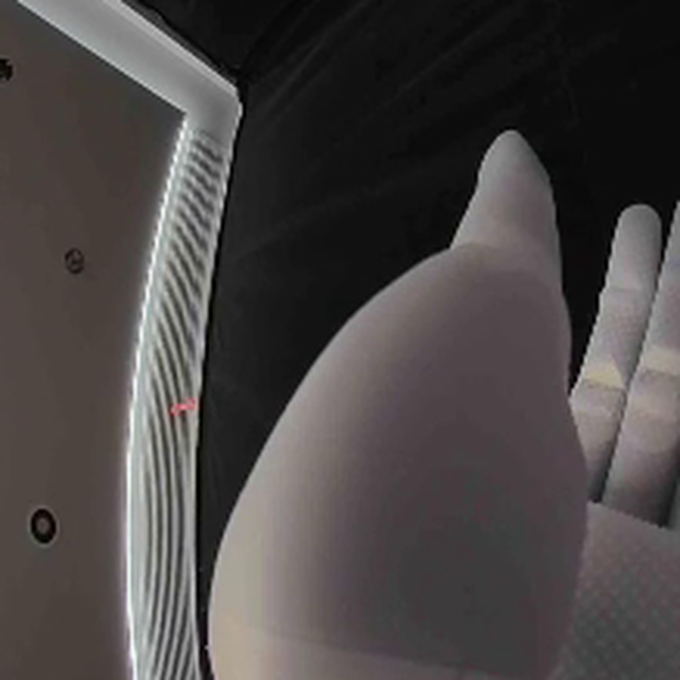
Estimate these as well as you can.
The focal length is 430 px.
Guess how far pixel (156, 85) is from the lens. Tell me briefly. The z-distance from the camera to pixel (156, 85) is 153.7 centimetres.
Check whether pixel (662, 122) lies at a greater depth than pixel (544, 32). no
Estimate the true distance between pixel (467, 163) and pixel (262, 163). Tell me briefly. The straight-line distance between pixel (467, 163) and pixel (262, 163) is 94.2 centimetres.
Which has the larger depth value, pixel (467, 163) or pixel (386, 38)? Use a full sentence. Seen from the camera, of pixel (467, 163) and pixel (386, 38) the further one is pixel (386, 38).
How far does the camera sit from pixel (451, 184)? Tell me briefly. The camera depth at pixel (451, 184) is 76.4 centimetres.
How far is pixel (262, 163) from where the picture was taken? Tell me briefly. The camera depth at pixel (262, 163) is 148.9 centimetres.
